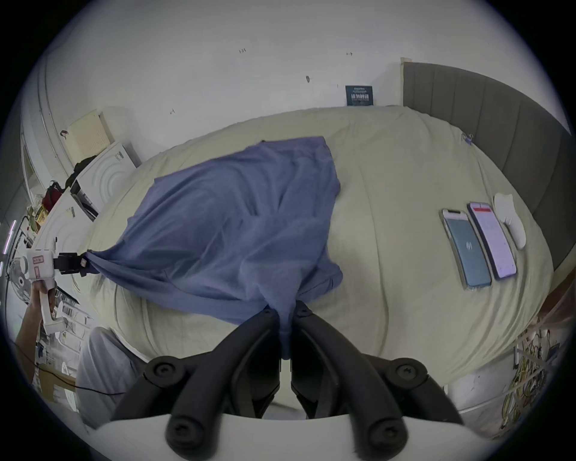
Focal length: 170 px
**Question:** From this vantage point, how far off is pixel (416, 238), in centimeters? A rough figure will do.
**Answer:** I'd say 20 cm.

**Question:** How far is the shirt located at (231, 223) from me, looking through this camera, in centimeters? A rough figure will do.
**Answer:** Estimated at 26 cm.

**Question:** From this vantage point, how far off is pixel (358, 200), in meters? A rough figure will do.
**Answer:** The depth is 0.27 m.

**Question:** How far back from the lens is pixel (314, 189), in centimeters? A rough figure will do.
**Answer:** That's 28 cm.

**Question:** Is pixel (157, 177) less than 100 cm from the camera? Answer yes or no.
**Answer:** yes

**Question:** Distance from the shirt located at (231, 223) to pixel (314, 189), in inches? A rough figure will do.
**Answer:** Looks like 6 in.

